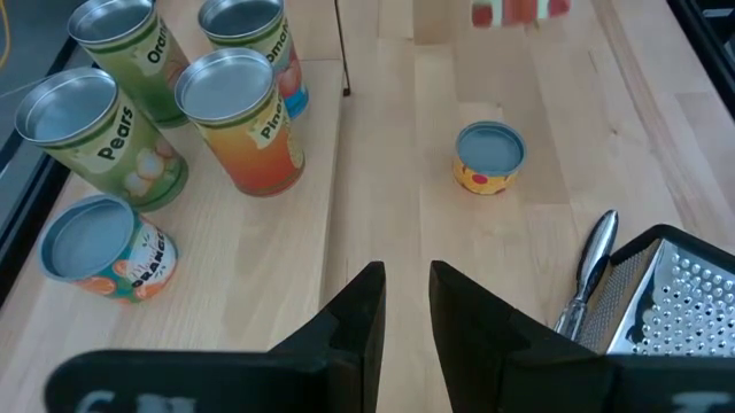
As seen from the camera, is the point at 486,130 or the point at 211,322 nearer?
the point at 211,322

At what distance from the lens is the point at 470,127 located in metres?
0.358

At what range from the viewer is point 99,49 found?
28.7cm

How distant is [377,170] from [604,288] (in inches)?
8.81

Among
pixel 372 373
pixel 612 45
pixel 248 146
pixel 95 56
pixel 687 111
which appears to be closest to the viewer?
pixel 372 373

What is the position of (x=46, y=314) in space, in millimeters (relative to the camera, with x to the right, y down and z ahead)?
(-286, 92, 324)

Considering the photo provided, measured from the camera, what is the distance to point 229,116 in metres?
0.238

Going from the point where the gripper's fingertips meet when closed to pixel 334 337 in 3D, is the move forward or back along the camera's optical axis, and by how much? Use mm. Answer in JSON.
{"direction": "back", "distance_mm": 47}

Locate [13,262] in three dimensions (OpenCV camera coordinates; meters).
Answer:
(-0.338, 0.049, 0.348)

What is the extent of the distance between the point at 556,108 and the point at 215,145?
350 mm

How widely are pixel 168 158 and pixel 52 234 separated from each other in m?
0.096

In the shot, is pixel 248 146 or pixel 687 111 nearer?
pixel 248 146

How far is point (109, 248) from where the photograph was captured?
25.0cm

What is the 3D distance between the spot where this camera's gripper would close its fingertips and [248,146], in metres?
0.194

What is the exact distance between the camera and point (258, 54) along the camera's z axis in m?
0.259

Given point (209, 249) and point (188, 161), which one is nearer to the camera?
point (209, 249)

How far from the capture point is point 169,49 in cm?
31.9

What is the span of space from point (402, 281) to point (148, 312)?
20.1 centimetres

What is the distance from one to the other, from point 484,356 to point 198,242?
0.947 ft

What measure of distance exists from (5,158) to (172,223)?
10.34 inches

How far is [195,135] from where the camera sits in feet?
1.176

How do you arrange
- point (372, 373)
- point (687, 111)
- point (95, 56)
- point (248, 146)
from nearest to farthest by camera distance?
point (372, 373) < point (248, 146) < point (95, 56) < point (687, 111)

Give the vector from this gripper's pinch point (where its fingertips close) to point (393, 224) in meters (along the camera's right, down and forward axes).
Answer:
(0.011, -0.006, 0.240)

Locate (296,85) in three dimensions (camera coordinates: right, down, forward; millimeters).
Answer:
(-68, -114, 340)

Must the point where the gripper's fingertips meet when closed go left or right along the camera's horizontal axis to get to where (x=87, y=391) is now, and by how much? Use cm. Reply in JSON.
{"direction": "left", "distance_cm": 3.8}

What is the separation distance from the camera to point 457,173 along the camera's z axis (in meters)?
0.360

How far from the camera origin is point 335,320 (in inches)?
2.71
